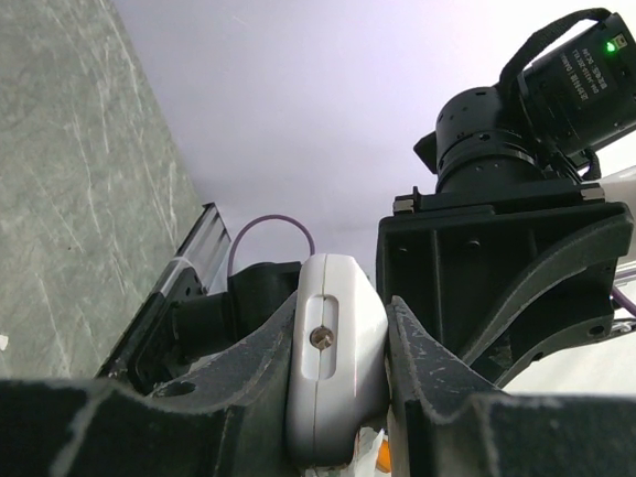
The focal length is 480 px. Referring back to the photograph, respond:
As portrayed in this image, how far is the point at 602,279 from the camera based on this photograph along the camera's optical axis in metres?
0.20

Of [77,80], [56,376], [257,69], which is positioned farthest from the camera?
[257,69]

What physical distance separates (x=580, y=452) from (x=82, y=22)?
2.029 ft

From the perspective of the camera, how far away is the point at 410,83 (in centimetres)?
69.8

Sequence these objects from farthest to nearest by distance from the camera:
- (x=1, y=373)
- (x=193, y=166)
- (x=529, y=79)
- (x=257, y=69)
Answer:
1. (x=193, y=166)
2. (x=257, y=69)
3. (x=1, y=373)
4. (x=529, y=79)

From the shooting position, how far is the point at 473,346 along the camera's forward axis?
172mm

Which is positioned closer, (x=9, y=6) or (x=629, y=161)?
(x=9, y=6)

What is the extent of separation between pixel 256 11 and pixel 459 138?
0.51 meters

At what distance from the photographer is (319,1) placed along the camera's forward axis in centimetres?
65.5

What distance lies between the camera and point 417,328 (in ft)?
0.39

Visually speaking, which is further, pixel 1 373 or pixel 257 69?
pixel 257 69

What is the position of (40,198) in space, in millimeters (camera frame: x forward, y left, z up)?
(393, 213, 31)

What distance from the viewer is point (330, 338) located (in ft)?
0.32

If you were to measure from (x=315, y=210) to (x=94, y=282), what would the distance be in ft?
1.34

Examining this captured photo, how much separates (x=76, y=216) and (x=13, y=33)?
15.5cm

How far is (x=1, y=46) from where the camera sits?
40.0cm

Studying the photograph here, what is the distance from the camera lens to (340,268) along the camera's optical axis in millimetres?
108

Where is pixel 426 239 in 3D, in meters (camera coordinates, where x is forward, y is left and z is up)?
(0.195, -0.045, 0.000)

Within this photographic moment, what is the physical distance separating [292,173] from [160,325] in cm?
34.5

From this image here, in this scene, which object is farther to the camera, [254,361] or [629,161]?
[629,161]

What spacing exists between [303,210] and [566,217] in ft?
2.02

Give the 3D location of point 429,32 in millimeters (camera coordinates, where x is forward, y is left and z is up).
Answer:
(669, -160, 295)

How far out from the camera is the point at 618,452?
0.03 meters
